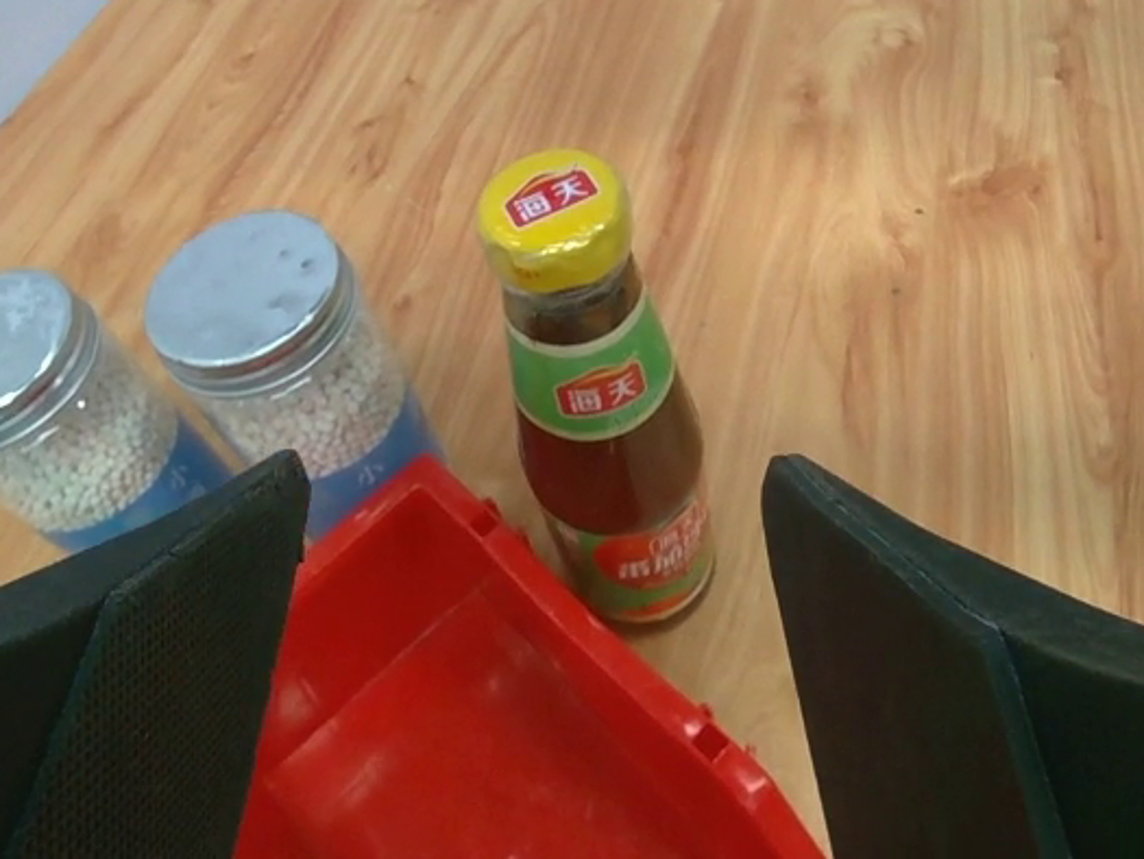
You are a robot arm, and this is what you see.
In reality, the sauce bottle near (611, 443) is 4 cm wide.
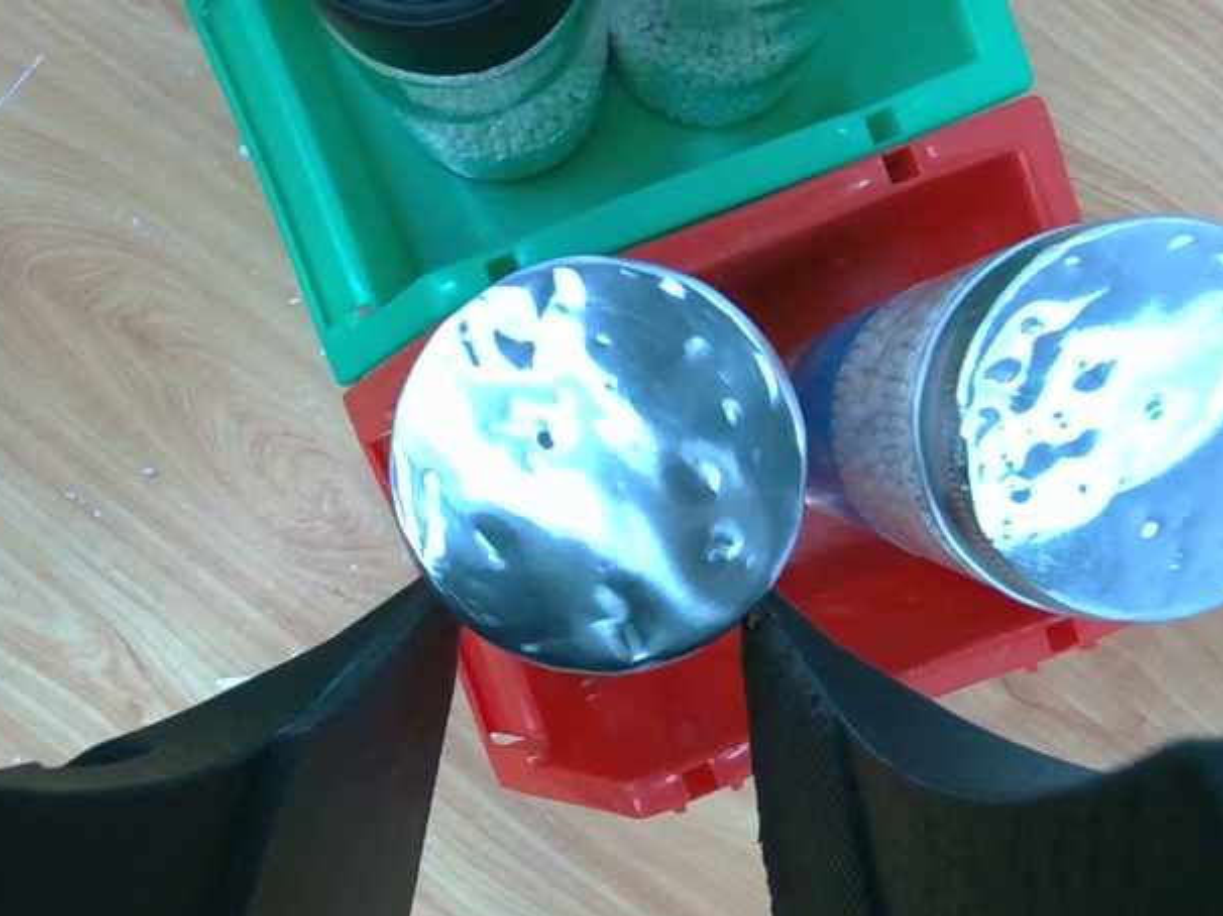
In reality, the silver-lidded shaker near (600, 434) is 5 cm wide.
